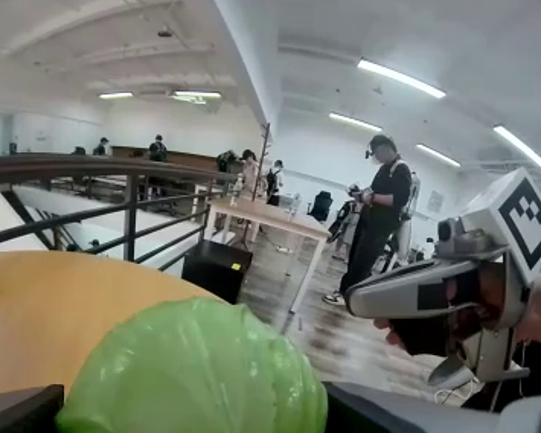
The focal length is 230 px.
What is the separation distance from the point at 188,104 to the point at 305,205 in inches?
170.17

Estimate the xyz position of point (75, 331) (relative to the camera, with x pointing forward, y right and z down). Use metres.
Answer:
(0.222, -0.276, 0.159)

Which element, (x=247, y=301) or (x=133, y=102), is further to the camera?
(x=133, y=102)

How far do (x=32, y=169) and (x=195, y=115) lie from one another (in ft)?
21.101

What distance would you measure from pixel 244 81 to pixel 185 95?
388.0 centimetres

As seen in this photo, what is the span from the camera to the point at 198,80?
5.869m

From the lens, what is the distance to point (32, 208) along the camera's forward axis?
3.785 meters

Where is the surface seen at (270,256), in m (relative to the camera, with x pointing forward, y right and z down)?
(3.524, 0.013, 0.602)

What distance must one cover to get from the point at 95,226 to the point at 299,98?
611.7cm

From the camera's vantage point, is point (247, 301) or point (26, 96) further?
point (26, 96)

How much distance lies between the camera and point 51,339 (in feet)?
0.617

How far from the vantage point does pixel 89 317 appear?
0.260 metres

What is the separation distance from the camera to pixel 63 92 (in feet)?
16.220

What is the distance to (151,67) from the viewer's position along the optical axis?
5.191m

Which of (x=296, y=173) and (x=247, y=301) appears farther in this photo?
(x=296, y=173)

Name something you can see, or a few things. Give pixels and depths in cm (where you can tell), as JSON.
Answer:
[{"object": "desk", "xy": [272, 218], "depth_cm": 189.6}, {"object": "cabbage", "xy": [197, 430]}]

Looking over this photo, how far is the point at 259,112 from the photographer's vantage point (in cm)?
411.5

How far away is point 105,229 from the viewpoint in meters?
3.686
